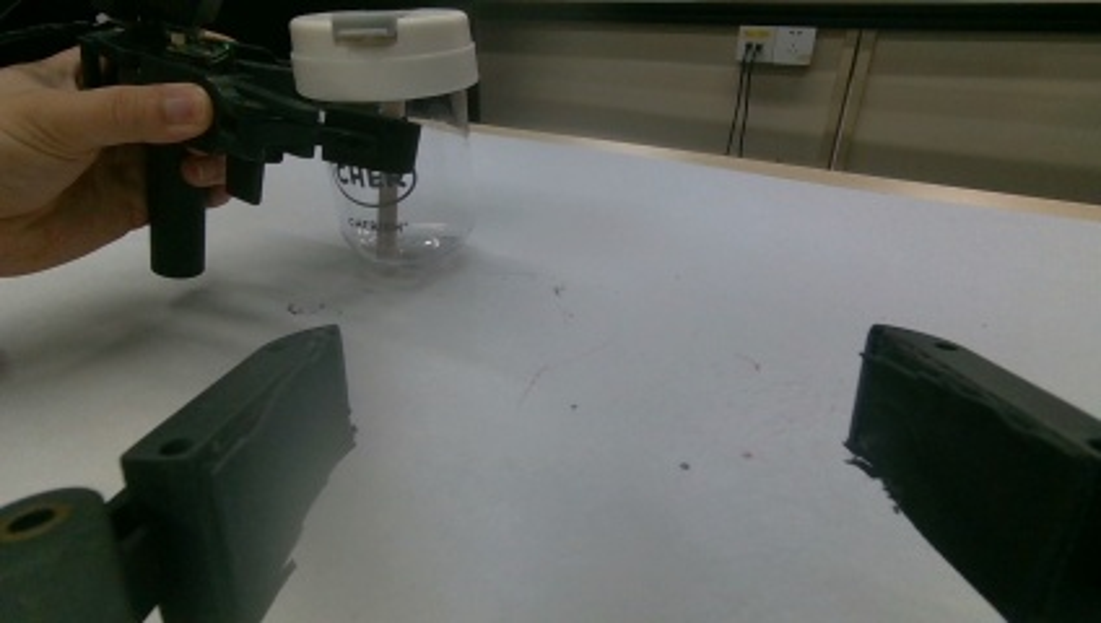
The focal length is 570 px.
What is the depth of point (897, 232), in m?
0.34
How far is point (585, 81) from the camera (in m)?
1.56
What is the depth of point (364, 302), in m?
0.28
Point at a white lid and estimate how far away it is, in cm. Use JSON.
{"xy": [372, 55], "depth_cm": 23.4}
